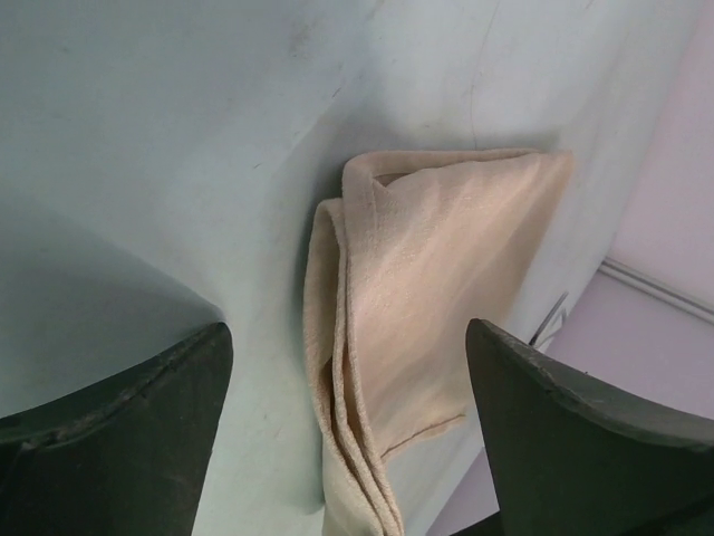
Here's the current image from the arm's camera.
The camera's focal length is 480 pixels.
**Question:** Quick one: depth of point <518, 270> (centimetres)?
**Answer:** 34.6 cm

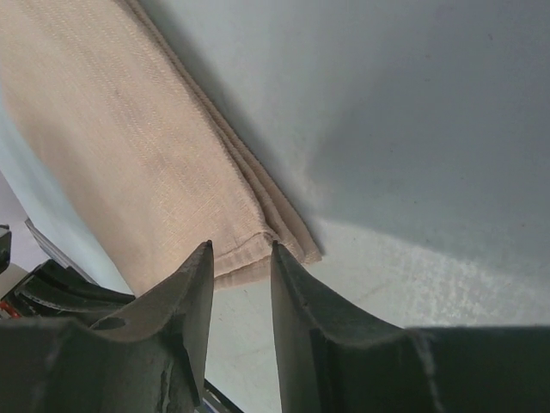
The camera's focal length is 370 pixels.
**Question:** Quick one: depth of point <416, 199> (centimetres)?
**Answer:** 11.7 cm

